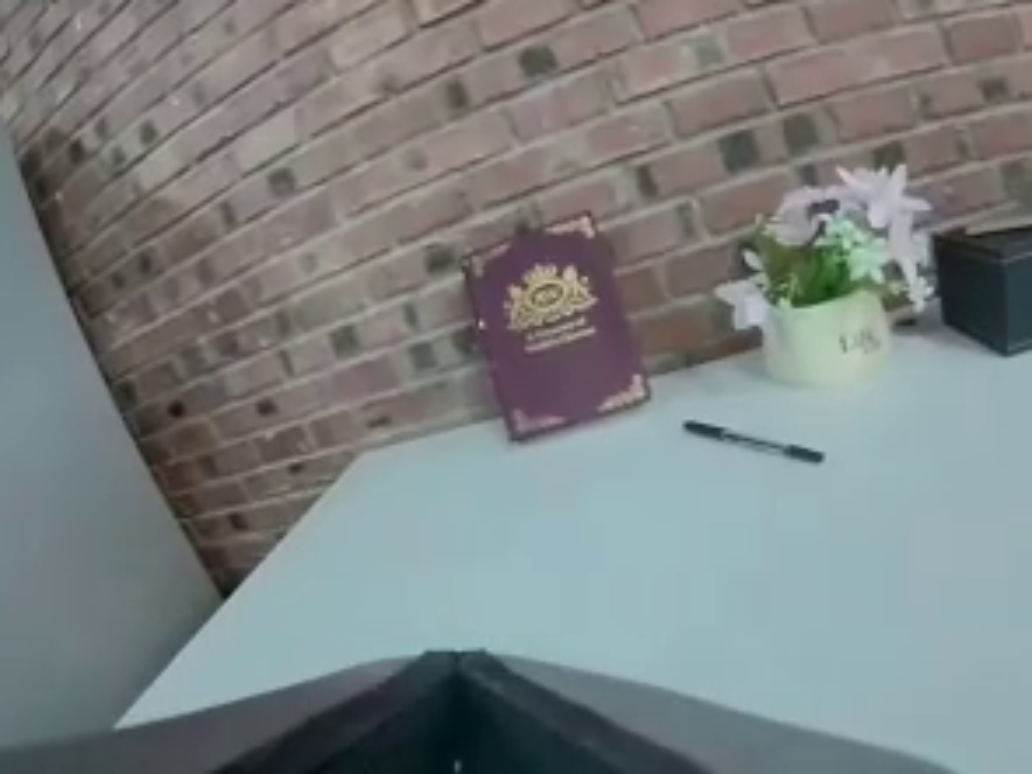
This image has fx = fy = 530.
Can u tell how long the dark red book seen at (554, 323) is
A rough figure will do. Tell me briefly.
My estimate is 22 cm.
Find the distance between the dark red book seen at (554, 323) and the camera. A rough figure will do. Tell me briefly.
Maybe 56 cm.
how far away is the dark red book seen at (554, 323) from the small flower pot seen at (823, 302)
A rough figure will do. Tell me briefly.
About 27 cm.
